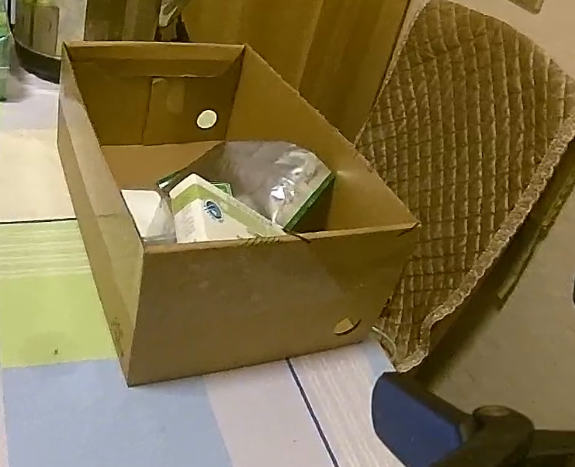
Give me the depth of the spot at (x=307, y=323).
About 17.4 in
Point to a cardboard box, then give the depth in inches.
(x=234, y=286), 14.8 in
